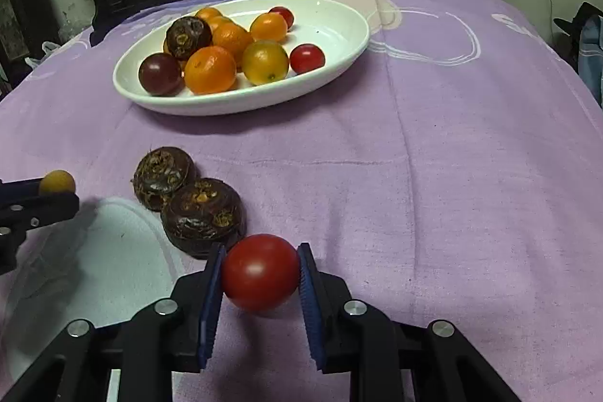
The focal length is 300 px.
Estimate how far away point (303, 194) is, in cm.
16.8
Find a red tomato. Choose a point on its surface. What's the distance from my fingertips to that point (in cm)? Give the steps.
Where the fingertips would meet: at (263, 258), depth ≈ 12.9 cm
Red tomato: at (260, 272), depth ≈ 9.9 cm
Ahead = object depth − fingertip depth = 9.9 − 12.9 = -3.0 cm
Right of the fingertips ≈ -0.1 cm
Down from the fingertips ≈ -0.3 cm
Distance = √(ahead² + right² + down²) = √((-3.0)² + (-0.1)² + (-0.3)²) = 3.0 cm
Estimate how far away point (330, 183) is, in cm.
16.9
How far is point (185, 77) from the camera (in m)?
0.23
